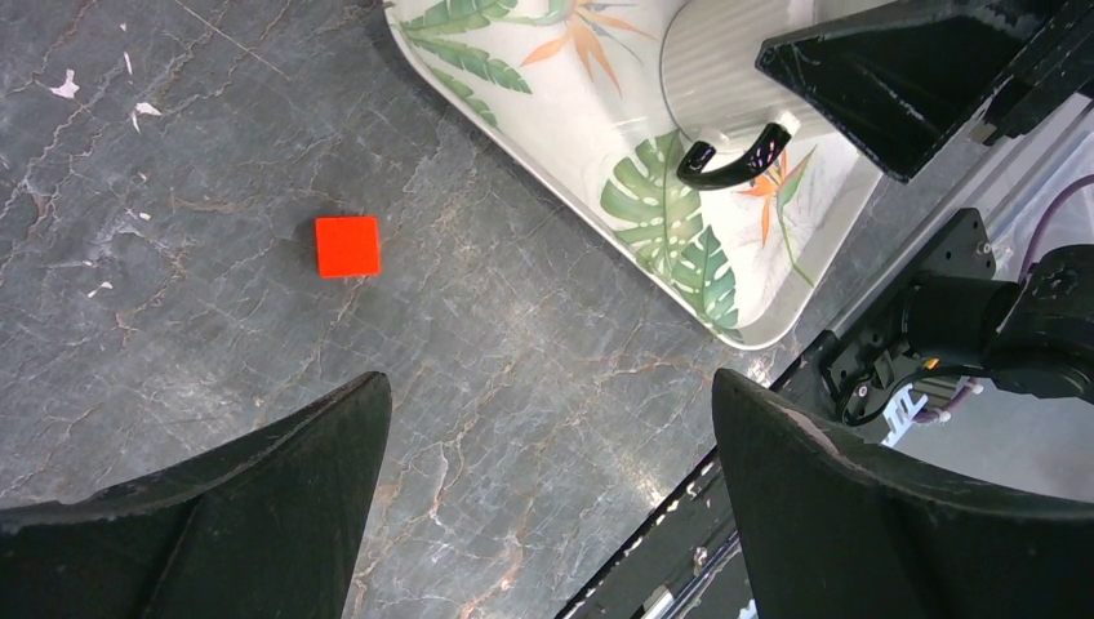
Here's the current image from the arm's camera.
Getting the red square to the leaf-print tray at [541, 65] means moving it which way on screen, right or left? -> right
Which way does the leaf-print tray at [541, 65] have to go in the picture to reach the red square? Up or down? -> down
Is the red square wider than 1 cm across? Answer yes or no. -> yes
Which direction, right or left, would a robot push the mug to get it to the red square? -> left
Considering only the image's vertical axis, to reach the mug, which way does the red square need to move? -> up
